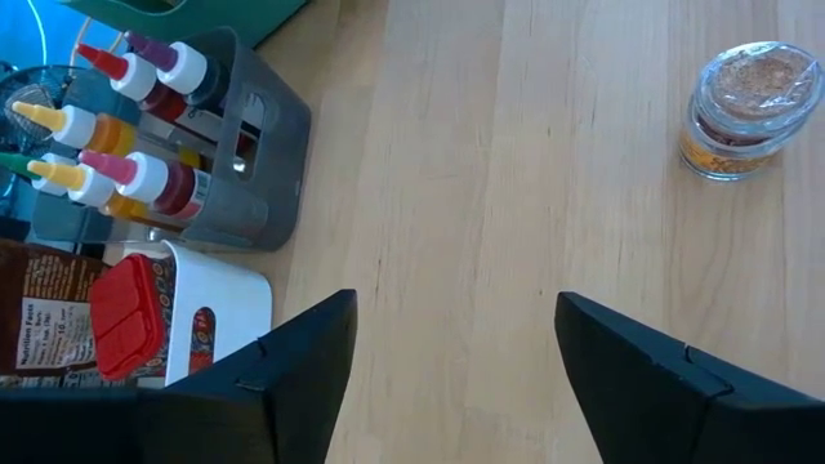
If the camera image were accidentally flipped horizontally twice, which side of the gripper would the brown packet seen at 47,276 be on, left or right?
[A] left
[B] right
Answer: [A] left
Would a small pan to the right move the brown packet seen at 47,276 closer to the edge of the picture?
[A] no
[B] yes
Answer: [B] yes
